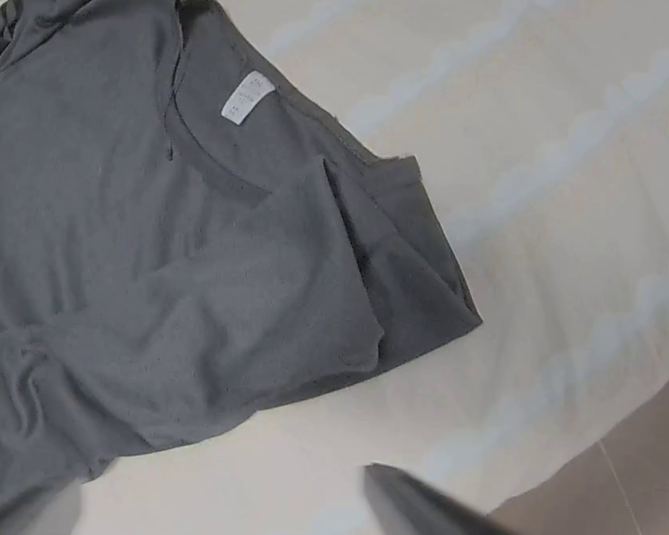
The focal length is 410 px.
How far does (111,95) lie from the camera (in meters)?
0.233

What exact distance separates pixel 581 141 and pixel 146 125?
0.778 ft

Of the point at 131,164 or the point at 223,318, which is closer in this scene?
the point at 223,318

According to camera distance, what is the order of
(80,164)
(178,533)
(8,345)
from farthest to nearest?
(80,164), (8,345), (178,533)

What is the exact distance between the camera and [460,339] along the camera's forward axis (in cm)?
17.8

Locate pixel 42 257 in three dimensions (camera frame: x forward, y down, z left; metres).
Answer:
(0.205, -0.006, 0.172)

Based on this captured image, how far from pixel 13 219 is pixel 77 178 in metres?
0.056

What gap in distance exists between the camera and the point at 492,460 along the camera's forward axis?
170 millimetres

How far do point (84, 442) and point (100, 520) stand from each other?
0.138 ft

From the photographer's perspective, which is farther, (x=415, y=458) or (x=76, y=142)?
(x=76, y=142)

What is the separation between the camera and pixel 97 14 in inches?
10.04

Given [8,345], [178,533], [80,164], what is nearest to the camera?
[178,533]

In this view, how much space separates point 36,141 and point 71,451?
21.1 centimetres

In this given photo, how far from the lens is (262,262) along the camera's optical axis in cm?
17.4

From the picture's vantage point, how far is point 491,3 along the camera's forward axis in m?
0.224

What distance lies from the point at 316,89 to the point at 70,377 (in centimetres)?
20.5

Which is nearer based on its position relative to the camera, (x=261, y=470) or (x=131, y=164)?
(x=261, y=470)

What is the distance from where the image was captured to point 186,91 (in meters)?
0.229

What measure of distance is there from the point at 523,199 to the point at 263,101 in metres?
0.141

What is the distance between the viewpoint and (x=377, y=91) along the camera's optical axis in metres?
0.216

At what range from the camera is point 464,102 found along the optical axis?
0.208m

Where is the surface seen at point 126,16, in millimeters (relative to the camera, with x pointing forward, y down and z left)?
(251, -191, 144)

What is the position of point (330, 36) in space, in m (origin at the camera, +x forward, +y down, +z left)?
(0.230, -0.136, -0.003)
